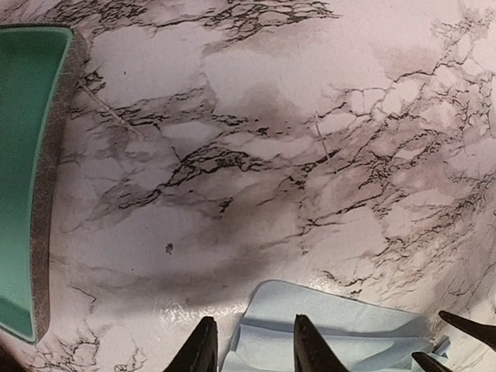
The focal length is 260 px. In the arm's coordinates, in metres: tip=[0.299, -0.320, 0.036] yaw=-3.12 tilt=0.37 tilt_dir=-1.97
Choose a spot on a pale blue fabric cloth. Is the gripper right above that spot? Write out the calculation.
Pale blue fabric cloth: pixel (370, 337)
Going straight down, the gripper lands at: (246, 297)
Gap right in the image: about 0.076 m
Gap up in the image: about -0.042 m
Image right, in the arm's axes = (cos(yaw), sin(yaw)) = (cos(-3.12), sin(-3.12)) = (-1.000, -0.022)
Image up, in the arm's axes = (-sin(yaw), cos(yaw)) = (0.022, -1.000)
Move = gap right * image right + gap up * image up = 0.076 * (-1.000, -0.022) + (-0.042) * (0.022, -1.000) = (-0.077, 0.040) m
Target = tip + move = (0.299, -0.320) + (-0.077, 0.040) = (0.222, -0.280) m
Distance to move = sqrt((-0.077)^2 + 0.040^2) = 0.087 m
Lined up (within 0.02 m)? 0.087 >= 0.02, so no
